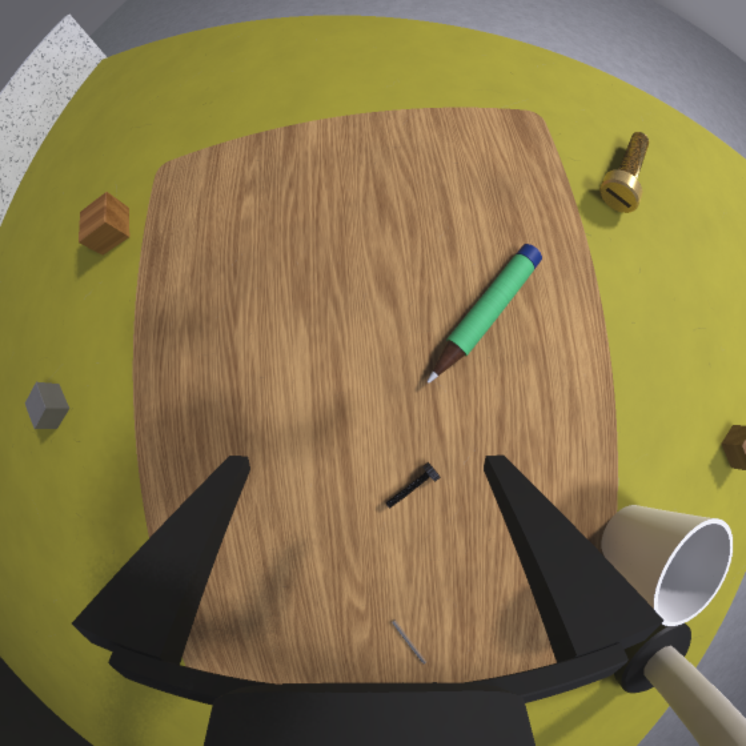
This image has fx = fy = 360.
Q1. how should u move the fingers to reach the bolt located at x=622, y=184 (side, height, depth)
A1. To get to the bolt located at x=622, y=184: 21.0 cm right, 14.0 cm up and 15.1 cm forward.

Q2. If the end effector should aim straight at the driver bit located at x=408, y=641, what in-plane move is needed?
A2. Jog 3.1 cm right and 20.7 cm down.

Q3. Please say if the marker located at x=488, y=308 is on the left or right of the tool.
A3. Right, judging by the image.

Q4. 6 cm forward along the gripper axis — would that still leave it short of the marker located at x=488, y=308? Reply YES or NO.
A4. YES

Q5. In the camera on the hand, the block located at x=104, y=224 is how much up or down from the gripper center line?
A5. A correction of 11.2 cm up.

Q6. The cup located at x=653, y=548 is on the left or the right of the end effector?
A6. Right, as far as I can tell.

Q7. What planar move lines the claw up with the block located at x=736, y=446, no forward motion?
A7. Correction is 33.3 cm right and 6.0 cm down.

